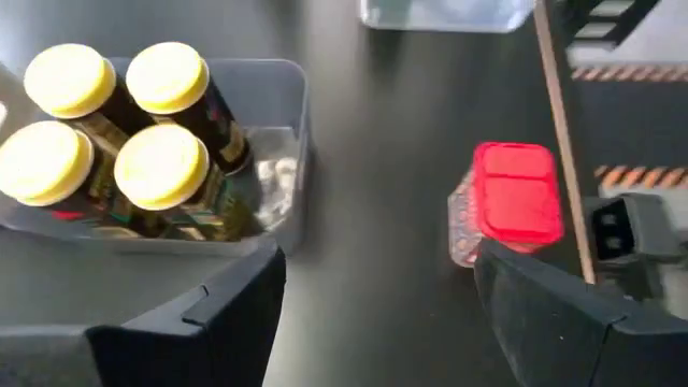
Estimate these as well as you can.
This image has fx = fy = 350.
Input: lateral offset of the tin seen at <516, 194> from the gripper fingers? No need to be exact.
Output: To line the gripper up with the tin seen at <516, 194>, it needs to move 9 centimeters right.
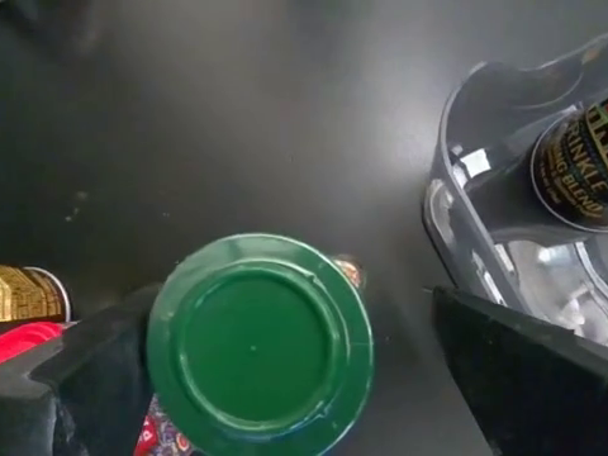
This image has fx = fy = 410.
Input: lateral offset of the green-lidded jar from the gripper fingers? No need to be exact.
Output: To line the gripper up with the green-lidded jar, it needs to move 1 centimeter left.
